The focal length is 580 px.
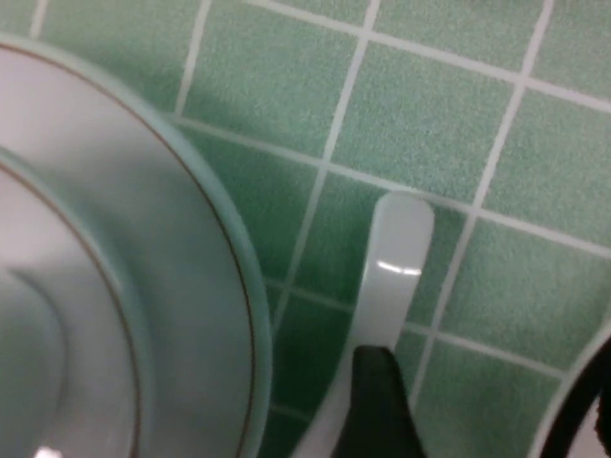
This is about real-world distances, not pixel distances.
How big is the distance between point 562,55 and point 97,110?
136 mm

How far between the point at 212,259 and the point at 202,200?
0.018 meters

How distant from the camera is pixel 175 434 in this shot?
178mm

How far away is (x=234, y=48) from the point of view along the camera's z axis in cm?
17.6

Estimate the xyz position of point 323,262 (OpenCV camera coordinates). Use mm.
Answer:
(6, 11, 183)

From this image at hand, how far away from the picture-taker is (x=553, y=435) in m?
0.164

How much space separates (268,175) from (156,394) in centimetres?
7.6

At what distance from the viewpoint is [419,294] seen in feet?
0.601

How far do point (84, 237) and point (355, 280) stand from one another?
3.24 inches

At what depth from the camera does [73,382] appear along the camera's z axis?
0.561ft

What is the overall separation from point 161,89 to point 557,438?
0.506 feet

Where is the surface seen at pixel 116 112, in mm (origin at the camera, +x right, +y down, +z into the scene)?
(-53, -33, 162)

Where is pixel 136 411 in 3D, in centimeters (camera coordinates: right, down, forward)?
(-5.1, 5.5, 17.3)

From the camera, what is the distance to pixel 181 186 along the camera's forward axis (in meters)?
0.164

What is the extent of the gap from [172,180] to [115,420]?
7.5 cm

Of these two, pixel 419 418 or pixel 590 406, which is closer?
pixel 590 406

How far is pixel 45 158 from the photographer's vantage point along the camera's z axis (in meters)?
0.165

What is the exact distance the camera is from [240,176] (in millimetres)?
180

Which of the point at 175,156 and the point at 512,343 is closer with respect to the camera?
the point at 175,156

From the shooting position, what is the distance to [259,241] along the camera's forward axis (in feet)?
0.598
